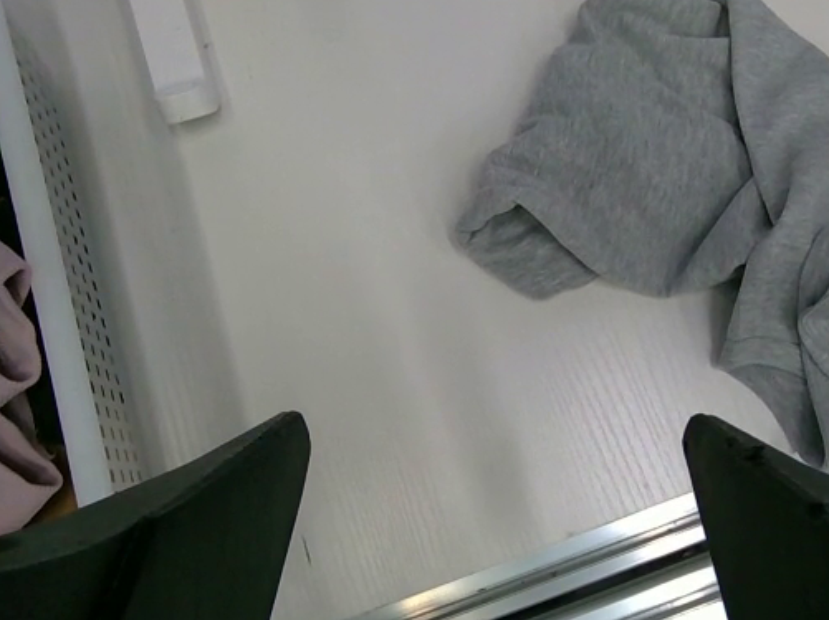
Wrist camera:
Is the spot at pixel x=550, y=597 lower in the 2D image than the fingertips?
Yes.
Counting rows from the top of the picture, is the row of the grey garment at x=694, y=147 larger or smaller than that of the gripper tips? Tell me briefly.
The row number is smaller for the grey garment at x=694, y=147.
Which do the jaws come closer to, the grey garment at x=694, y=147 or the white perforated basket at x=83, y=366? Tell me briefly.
My pick is the white perforated basket.
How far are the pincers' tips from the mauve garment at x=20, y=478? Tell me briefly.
I'd put it at 0.237 meters.
